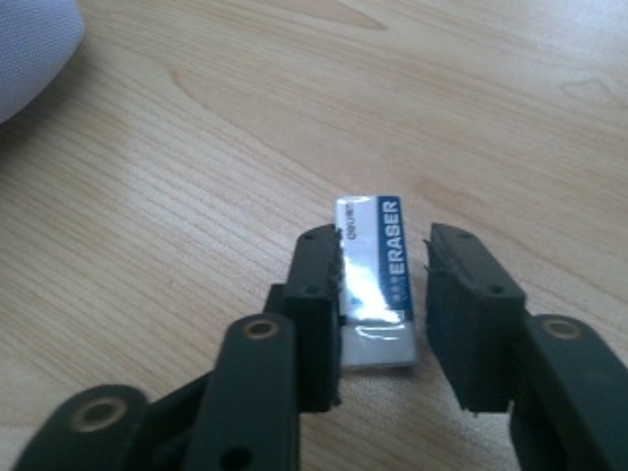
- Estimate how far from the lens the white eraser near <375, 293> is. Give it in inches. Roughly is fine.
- 3 inches
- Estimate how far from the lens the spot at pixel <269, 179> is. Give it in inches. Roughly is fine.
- 5 inches
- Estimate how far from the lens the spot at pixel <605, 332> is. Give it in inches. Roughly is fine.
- 4 inches
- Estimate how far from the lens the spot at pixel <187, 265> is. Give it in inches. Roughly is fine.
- 5 inches
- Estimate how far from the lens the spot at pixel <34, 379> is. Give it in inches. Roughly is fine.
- 4 inches
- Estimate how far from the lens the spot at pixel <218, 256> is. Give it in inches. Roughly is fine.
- 5 inches
